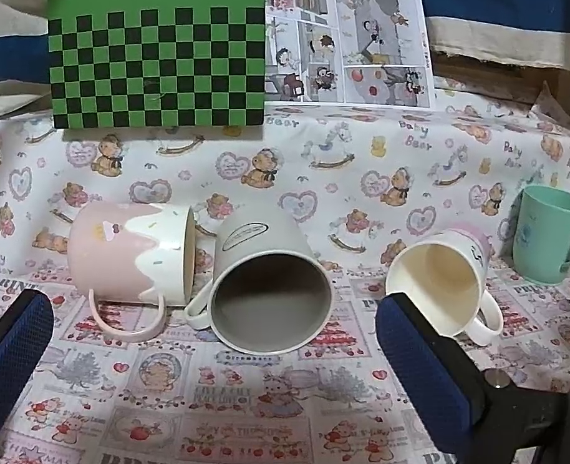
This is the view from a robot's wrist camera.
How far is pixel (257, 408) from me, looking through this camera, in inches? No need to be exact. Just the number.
9
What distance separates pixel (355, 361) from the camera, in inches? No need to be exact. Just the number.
10
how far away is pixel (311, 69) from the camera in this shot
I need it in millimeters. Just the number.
391
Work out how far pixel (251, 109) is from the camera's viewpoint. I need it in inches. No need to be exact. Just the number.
11
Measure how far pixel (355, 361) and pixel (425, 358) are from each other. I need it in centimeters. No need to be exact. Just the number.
19
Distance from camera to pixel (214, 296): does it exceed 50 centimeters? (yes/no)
no
